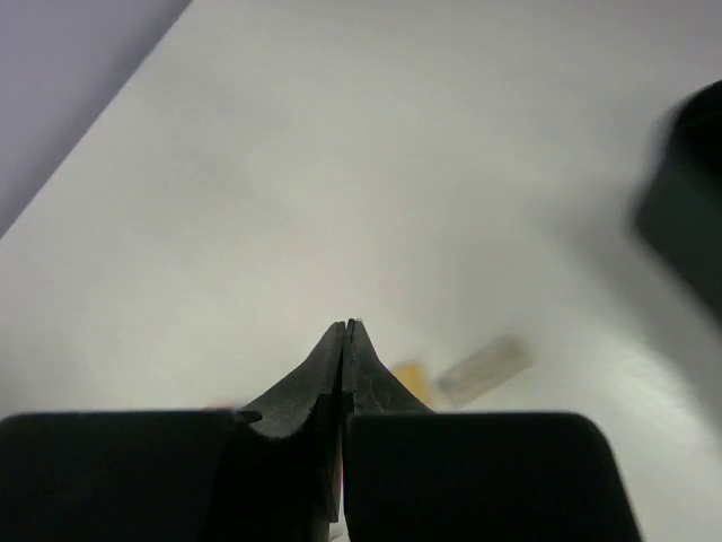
<question>Estimate depth: the spot at pixel (345, 278). Roughly is fine. Don't use digits.</question>
<answer>Thirty-two centimetres.</answer>
<question>So how far is the spot at pixel (616, 270) from the spot at pixel (689, 324)? Roughly is fine. Don't use digits.</question>
<answer>Five centimetres.</answer>
<question>Give an estimate of the distance between the spot at pixel (109, 224) and the spot at pixel (499, 287). Roughly is fine. Don't use digits.</question>
<answer>Thirty-six centimetres.</answer>
<question>For this image, is the spot at pixel (616, 270) less than 40 centimetres away from the camera? Return a boolean.</question>
<answer>True</answer>
<question>Tell me if the spot at pixel (131, 293) is farther away than the spot at pixel (697, 208). Return a boolean.</question>
<answer>True</answer>
<question>Quick one: depth of the spot at pixel (109, 224)? Roughly is fine. Don't use digits.</question>
<answer>Forty-three centimetres.</answer>
